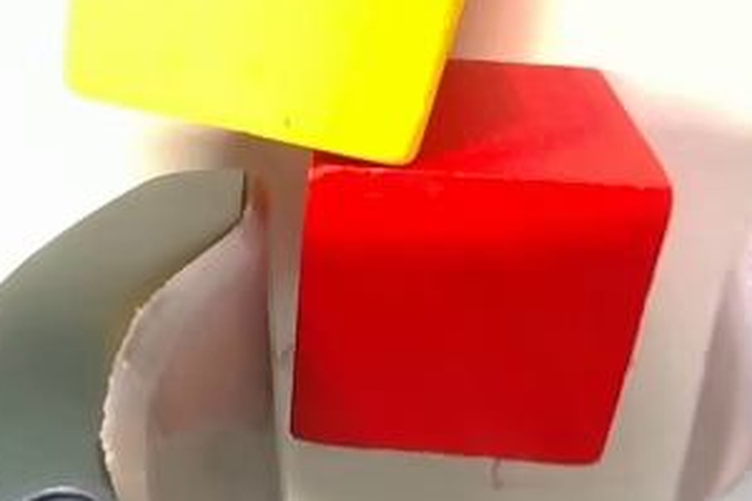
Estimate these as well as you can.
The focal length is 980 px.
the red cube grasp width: 4 centimetres
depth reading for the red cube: 11 centimetres
